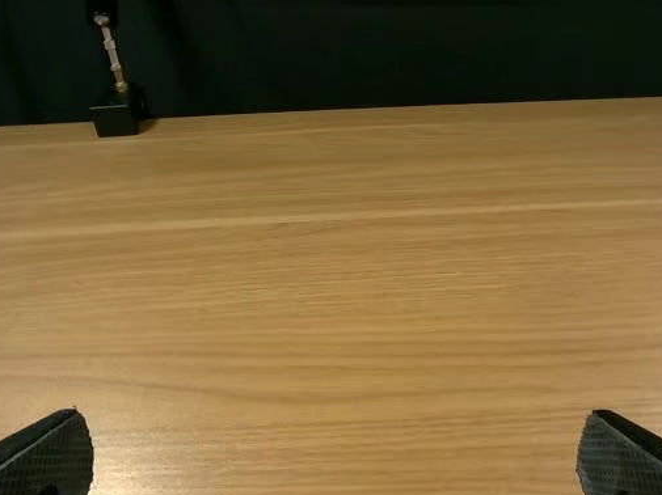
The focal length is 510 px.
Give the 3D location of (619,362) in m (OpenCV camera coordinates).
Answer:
(0.163, 0.065, 0.285)

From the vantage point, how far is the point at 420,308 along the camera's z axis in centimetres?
32.7

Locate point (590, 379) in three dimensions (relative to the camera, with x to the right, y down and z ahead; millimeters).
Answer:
(143, 72, 276)

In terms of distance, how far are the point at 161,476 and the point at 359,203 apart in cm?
26.3

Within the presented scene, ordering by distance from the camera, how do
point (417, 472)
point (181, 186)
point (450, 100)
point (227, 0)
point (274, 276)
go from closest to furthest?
point (417, 472) < point (274, 276) < point (181, 186) < point (227, 0) < point (450, 100)

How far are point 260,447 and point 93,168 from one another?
0.371 meters

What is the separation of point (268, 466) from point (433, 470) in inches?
3.09

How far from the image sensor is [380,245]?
15.09 inches

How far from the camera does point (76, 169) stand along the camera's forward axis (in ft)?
1.667

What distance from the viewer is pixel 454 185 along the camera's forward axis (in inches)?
17.74

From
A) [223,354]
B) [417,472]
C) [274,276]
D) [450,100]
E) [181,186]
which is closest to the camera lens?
[417,472]

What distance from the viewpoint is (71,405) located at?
0.276 metres

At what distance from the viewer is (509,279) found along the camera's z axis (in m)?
0.346

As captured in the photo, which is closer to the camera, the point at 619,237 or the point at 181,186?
the point at 619,237

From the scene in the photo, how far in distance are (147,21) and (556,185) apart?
1.776 ft

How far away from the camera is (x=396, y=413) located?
10.40 inches

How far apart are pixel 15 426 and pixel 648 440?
29.5 centimetres

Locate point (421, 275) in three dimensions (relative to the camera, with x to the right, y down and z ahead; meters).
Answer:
(0.063, 0.020, 0.352)

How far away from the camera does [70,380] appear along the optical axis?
0.291 meters

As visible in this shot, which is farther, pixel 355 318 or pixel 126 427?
pixel 355 318

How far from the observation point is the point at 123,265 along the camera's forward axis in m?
0.377

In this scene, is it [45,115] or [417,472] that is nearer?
[417,472]

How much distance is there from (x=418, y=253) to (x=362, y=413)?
0.145 m
